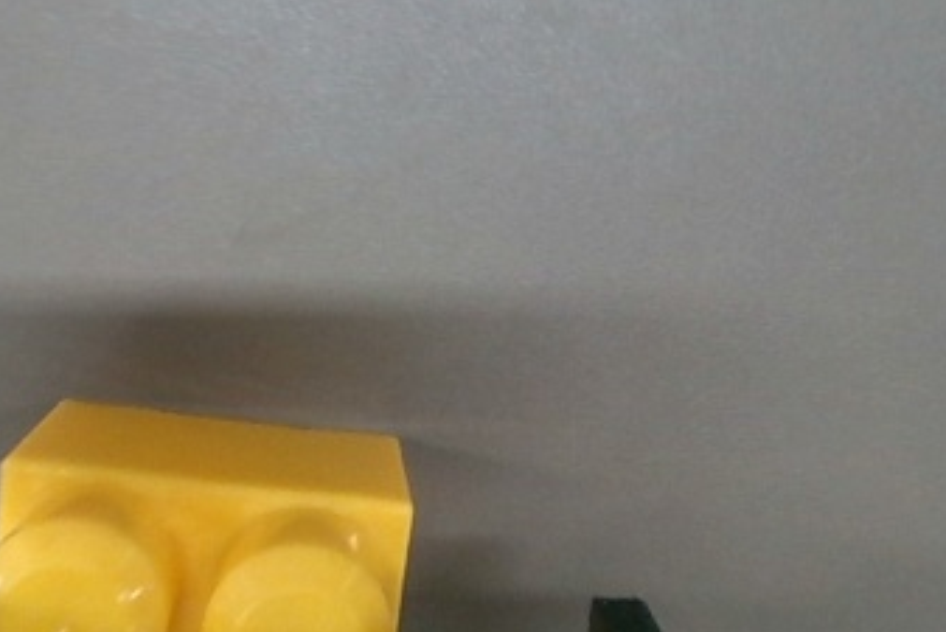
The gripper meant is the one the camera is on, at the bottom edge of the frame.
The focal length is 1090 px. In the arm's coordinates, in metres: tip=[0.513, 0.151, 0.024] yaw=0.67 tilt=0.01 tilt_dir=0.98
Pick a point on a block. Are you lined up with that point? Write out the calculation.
Block: at (200, 568)
Spot straight below the gripper: (274, 623)
Gap right in the picture ≈ -0.010 m
Gap up in the picture ≈ 0.010 m
Picture right, in the arm's axes = (cos(yaw), sin(yaw)) = (cos(0.67), sin(0.67)) = (0.784, 0.621)
Picture up, in the arm's axes = (-sin(yaw), cos(yaw)) = (-0.621, 0.784)
Move = gap right × picture right + gap up × picture up = -0.010 × (0.784, 0.621) + 0.010 × (-0.621, 0.784) = (-0.014, 0.002) m
Goal = tip + move = (0.513, 0.151) + (-0.014, 0.002) = (0.499, 0.153) m
Length of the move = √((-0.014)² + 0.002²) = 0.014 m
Lined up (within 0.02 m)? 0.014 < 0.02, so yes
